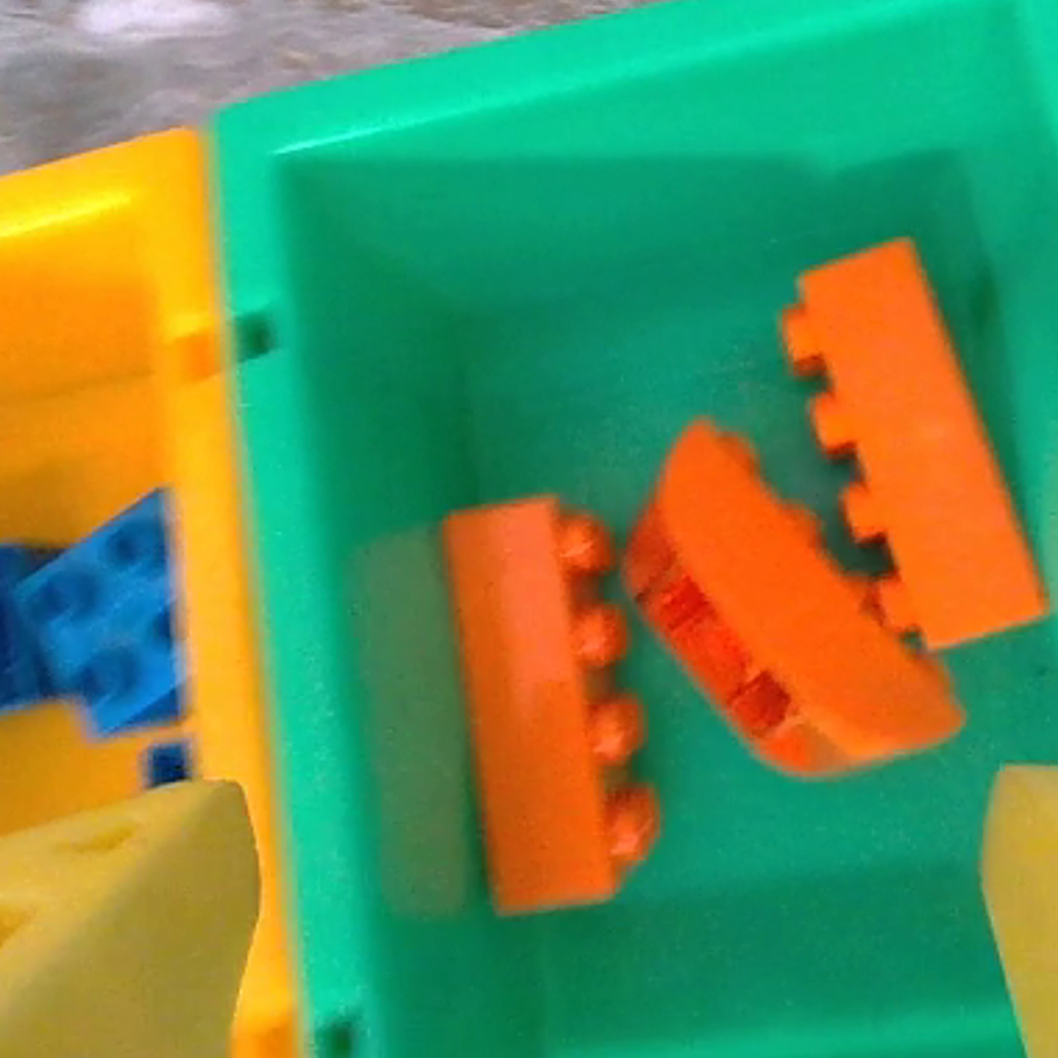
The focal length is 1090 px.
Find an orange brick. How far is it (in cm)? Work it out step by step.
Pixel: (569, 825)
Opposite edges: (524, 499), (582, 901)
Span in the image = √((582 - 524)² + (901 - 499)²) = 406 px
Real span ≈ 6.4 cm
Distance = focal length × real span / span in the image = 1090 × 6.4 / 406 = 17.2 cm
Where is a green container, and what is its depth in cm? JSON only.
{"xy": [513, 260], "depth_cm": 19.5}
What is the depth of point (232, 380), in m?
0.146
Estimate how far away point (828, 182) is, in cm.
18.1
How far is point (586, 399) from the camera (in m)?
0.214
